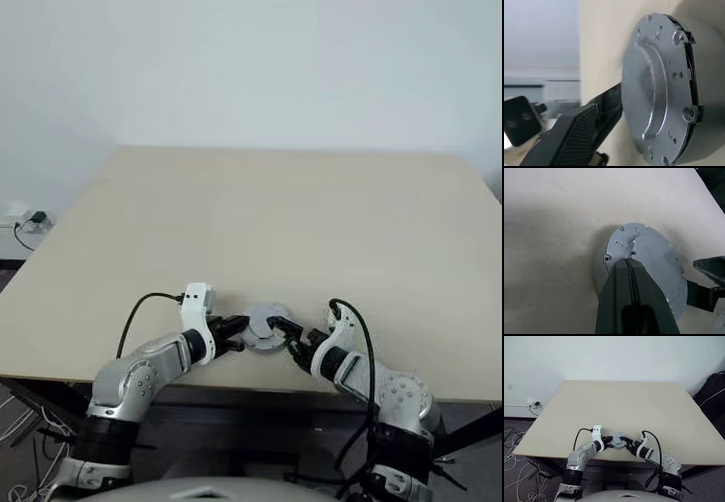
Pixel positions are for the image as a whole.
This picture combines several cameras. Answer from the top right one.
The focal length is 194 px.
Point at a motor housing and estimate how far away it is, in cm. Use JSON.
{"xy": [709, 93], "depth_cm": 8.0}
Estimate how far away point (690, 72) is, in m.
0.079
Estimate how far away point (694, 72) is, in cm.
7.9
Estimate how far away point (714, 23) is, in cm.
11.9
